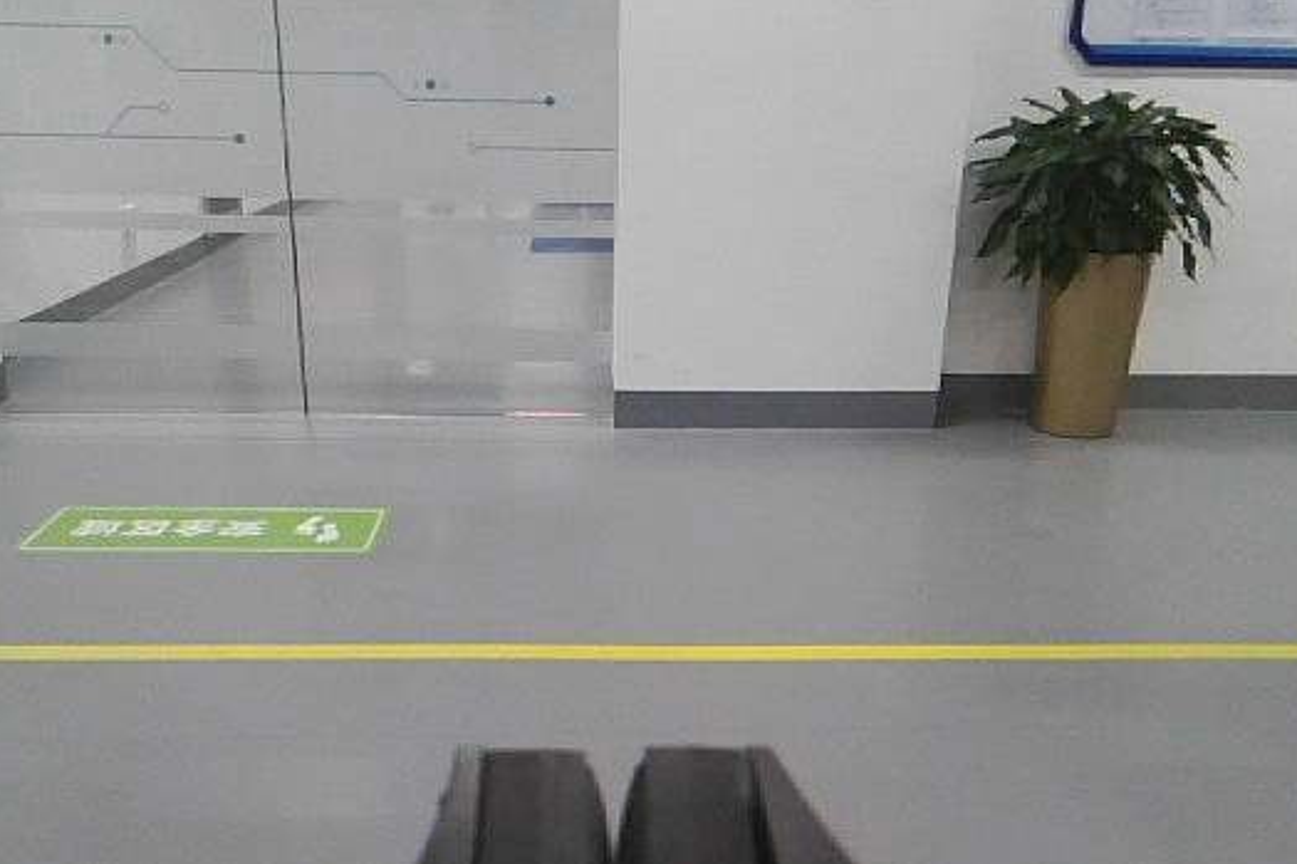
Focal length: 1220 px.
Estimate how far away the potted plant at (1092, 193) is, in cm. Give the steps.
True size ≈ 77.3 cm
Edges: (1034, 369), (1126, 94)
Size in the image = √((1126 - 1034)² + (369 - 94)²) = 290 px
Depth = focal length · true size / size in the image = 1220 · 77.3 / 290 = 325.2 cm
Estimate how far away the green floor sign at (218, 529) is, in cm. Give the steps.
True size ≈ 75.2 cm
Edges: (35, 529), (382, 529)
Size in the image = 382 - 35 = 347 px
Depth = focal length · true size / size in the image = 1220 · 75.2 / 347 = 264.4 cm
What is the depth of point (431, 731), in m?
1.929
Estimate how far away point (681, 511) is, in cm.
286.6
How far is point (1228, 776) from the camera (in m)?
1.843
